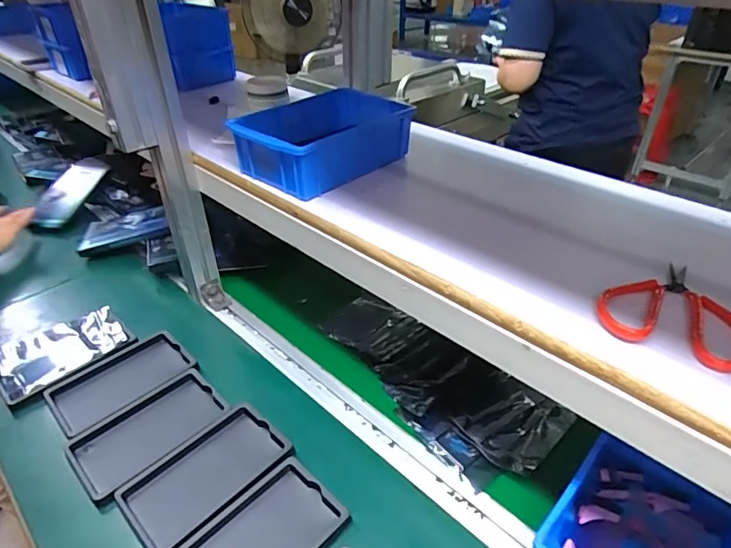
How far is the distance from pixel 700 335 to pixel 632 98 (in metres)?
1.04

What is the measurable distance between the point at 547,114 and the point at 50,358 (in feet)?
3.71

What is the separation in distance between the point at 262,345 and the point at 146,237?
1.059 ft

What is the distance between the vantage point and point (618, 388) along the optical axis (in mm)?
333

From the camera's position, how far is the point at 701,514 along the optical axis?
1.489ft

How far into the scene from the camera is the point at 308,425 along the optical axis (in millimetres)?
571

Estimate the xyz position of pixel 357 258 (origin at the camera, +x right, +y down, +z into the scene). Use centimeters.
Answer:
(-0.8, -1.5, 47.9)

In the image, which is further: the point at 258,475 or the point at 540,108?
the point at 540,108

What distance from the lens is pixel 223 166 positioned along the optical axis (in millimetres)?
606

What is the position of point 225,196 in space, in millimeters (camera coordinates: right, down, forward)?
(-176, -98, 613)

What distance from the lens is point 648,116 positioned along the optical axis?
2448 mm

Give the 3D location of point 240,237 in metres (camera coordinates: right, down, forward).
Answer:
(-0.211, -0.061, 0.821)

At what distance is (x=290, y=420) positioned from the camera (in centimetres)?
57.2

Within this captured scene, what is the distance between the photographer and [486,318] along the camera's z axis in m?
0.39

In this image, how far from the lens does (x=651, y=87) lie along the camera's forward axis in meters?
2.37

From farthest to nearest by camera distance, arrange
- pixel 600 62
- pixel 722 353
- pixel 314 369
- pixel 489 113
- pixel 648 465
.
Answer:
pixel 489 113, pixel 600 62, pixel 314 369, pixel 648 465, pixel 722 353

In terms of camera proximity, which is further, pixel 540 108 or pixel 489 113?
pixel 489 113

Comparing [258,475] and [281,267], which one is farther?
[281,267]

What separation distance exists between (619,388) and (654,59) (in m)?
2.62

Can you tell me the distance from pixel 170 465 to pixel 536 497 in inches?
15.06

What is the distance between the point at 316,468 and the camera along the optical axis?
519 mm

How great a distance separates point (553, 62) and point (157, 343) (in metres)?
1.02

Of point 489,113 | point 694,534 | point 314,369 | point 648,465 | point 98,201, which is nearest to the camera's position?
point 694,534
